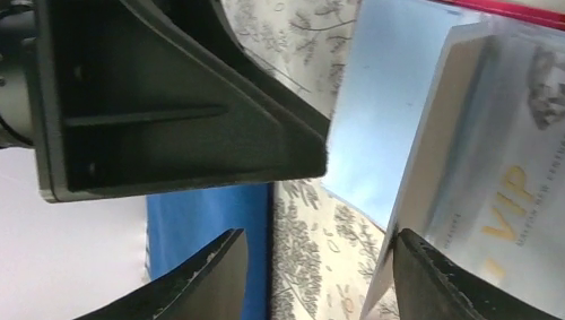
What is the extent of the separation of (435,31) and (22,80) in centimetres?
15.7

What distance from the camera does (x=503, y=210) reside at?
0.504 ft

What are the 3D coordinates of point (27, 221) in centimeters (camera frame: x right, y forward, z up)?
(-30.1, 60.0, -7.3)

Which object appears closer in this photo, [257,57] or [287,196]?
[287,196]

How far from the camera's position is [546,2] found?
147mm

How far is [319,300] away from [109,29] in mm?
188

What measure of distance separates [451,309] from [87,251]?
0.65 meters

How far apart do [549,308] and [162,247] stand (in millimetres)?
419

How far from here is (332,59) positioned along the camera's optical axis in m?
0.26

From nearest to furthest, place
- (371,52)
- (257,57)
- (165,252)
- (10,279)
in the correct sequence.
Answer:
(371,52) < (257,57) < (165,252) < (10,279)

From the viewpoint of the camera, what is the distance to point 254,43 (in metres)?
0.34

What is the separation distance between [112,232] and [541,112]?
612mm

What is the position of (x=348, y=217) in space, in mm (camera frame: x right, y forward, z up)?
(35, 250, -30)

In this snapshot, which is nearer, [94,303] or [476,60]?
[476,60]

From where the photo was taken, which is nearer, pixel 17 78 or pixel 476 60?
pixel 476 60

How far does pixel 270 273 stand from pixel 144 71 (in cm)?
20.9

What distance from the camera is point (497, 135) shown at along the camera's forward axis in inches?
6.09

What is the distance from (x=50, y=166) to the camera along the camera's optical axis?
0.505ft

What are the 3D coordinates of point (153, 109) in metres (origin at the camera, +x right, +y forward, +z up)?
(-0.041, 0.160, 0.016)

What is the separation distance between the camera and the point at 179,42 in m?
0.15

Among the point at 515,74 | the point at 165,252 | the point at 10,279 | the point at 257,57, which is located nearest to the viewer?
the point at 515,74

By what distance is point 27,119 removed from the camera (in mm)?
201

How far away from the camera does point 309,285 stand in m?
0.29
